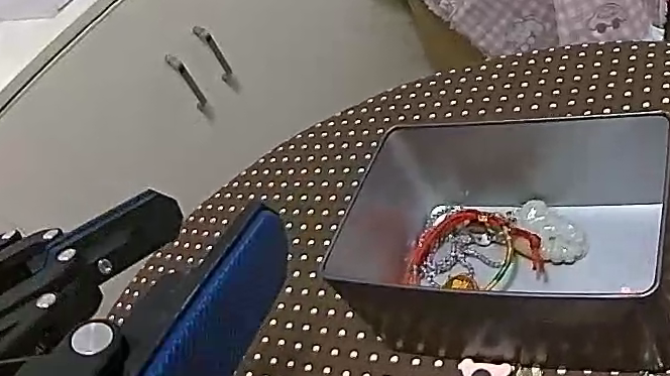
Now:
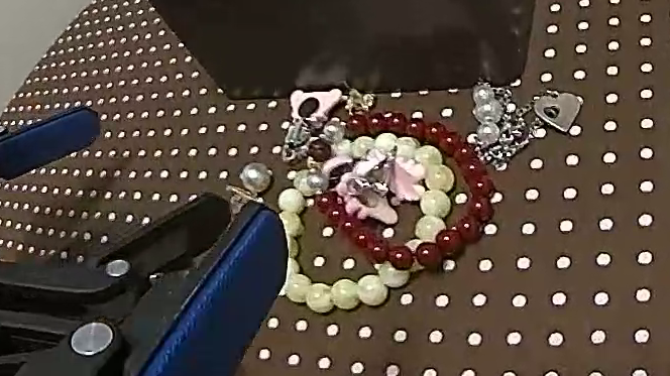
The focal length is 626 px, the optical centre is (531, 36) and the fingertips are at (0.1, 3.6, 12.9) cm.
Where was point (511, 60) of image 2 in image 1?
[667, 349]
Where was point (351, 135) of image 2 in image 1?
out of view
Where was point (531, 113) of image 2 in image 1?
out of view
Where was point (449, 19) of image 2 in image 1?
[616, 315]
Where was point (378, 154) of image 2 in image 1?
out of view
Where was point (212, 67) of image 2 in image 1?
[379, 329]
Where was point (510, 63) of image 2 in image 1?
[666, 351]
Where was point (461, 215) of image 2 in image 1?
out of view
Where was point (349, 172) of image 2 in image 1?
out of view
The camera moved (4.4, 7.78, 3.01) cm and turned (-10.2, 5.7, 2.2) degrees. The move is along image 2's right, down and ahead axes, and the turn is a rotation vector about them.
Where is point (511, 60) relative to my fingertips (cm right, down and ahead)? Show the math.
Match in image 1: (667, 349)
Lens distortion: too large to triangulate
Depth by eye ≈ 22.1 cm
Right of the camera = (x − centre x) × depth / focal length = (511 − 531) × 22.1 / 626 = -0.7 cm
Down from the camera = (y − centre y) × depth / focal length = (60 − 36) × 22.1 / 626 = 0.8 cm
From the fingertips = (right, down, depth) − fingertips = (-0.7, 0.8, 22.1) − (0.1, 3.6, 12.9) = (-0.8, -2.8, 9.2) cm
Between the fingers? no
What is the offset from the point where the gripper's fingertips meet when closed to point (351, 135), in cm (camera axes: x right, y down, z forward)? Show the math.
Match in image 1: out of view, so can't triangulate
Depth by eye ≈ 21.5 cm
Right of the camera ≈ -6.4 cm
Down from the camera ≈ 3.6 cm
From the fingertips = (right, down, depth) − fingertips = (-6.4, 3.6, 21.5) − (0.1, 3.6, 12.9) = (-6.5, 0.0, 8.6) cm
Between the fingers? no
